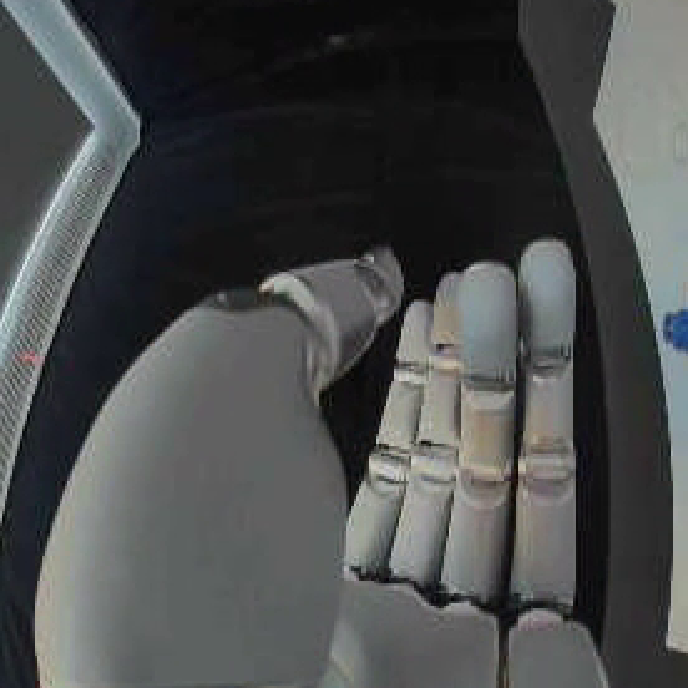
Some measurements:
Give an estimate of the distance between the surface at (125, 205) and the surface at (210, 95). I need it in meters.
0.509 meters
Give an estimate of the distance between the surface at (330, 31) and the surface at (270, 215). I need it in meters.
0.628 meters
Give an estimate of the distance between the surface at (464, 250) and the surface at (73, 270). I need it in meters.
1.418 meters
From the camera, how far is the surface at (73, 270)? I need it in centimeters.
109.0 centimeters
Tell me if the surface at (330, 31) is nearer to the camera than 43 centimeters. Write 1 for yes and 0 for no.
0
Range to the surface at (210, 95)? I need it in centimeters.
121.3 centimeters
